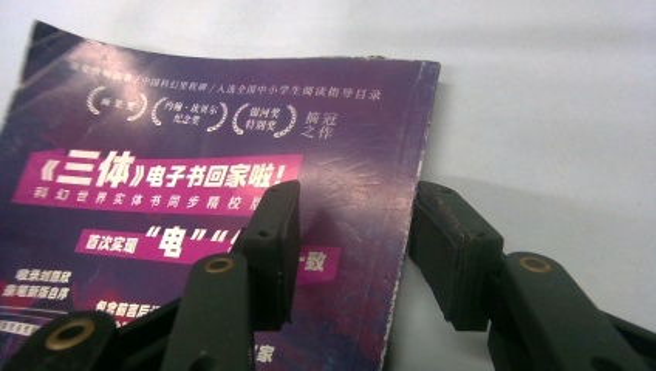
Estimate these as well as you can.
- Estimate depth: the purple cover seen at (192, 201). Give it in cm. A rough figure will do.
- 13 cm.
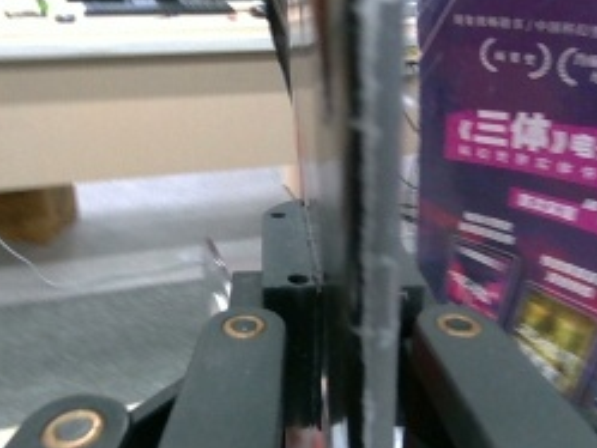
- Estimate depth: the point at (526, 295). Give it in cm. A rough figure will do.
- 25 cm.
